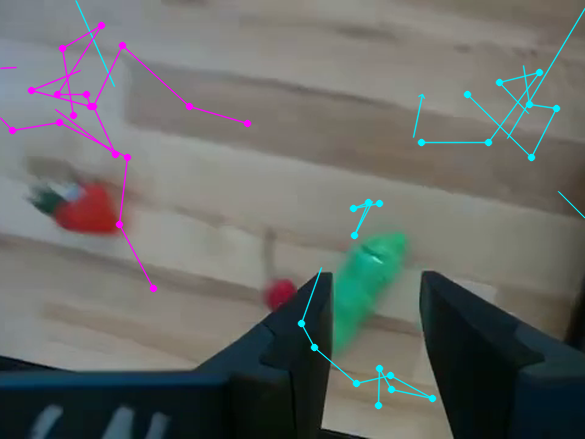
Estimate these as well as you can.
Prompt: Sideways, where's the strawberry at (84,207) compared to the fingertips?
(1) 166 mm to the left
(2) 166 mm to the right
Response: (1)

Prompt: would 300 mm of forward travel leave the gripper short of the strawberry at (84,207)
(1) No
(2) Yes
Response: (1)

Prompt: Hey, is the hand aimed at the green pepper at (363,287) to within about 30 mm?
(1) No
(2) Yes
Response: (1)

